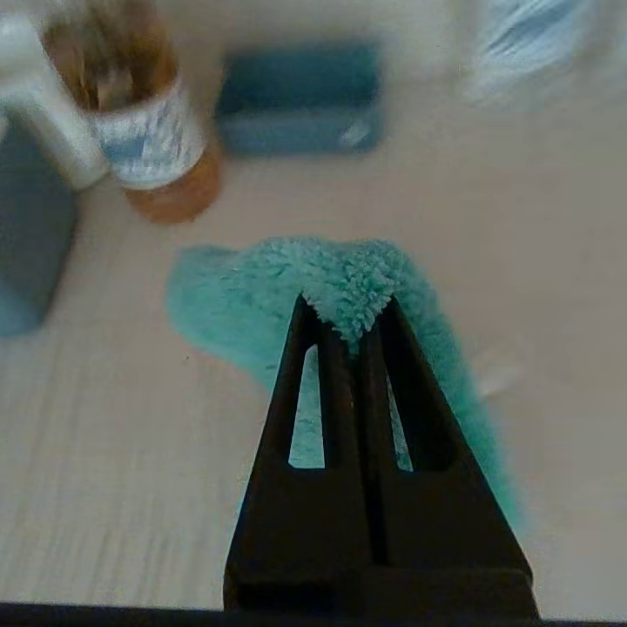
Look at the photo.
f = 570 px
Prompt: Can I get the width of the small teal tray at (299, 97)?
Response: I'd estimate 7.6 cm.

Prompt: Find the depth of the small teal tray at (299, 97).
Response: I'd say 40.3 cm.

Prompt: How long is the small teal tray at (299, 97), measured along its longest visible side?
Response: That's around 11.3 cm.

